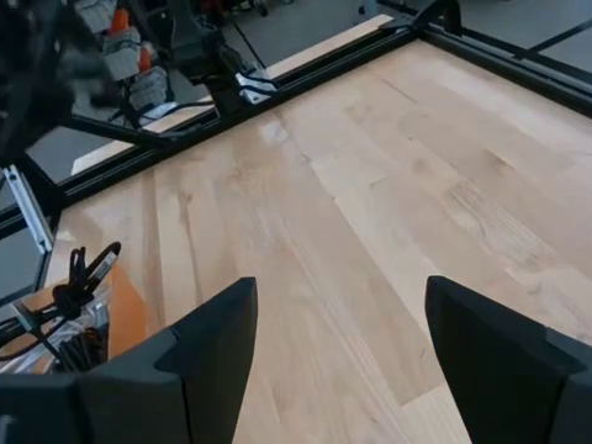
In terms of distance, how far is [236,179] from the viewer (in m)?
0.574

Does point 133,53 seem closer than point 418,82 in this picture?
No

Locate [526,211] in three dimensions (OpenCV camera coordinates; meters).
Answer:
(0.219, -0.010, 0.375)

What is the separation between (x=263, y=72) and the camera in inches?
31.64

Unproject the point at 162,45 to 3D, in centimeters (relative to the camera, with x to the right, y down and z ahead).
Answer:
(-20.8, -27.6, 62.1)

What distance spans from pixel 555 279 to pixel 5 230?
797 millimetres

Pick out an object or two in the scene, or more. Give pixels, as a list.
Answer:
- cables (59, 310)

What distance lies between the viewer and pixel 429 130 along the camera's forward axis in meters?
0.506

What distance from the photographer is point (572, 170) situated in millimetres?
389

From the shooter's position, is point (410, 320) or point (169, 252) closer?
point (410, 320)

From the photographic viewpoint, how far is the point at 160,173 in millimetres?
663

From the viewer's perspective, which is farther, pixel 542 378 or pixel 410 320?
pixel 410 320

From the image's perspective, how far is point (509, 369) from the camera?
2.73 inches

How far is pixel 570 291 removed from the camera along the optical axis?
0.309 metres

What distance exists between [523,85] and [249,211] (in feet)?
1.263

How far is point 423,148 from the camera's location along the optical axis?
48.5 cm

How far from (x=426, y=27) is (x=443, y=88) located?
185mm

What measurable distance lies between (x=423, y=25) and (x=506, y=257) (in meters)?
0.496
